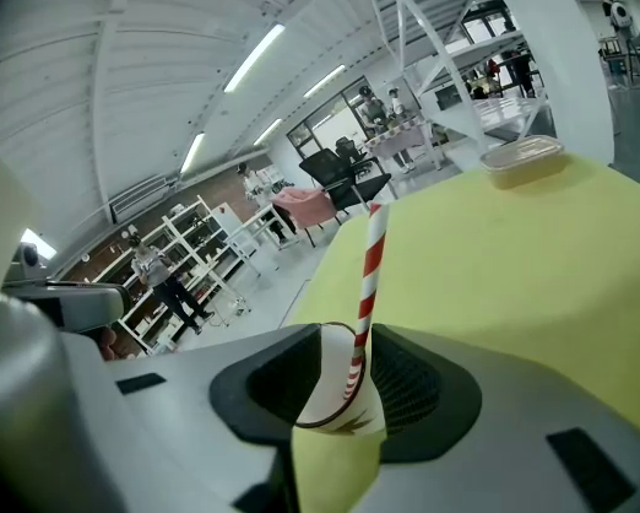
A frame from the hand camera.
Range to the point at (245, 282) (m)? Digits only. 3.29
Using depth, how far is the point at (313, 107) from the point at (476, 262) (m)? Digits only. 5.40
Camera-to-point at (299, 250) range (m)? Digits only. 2.83
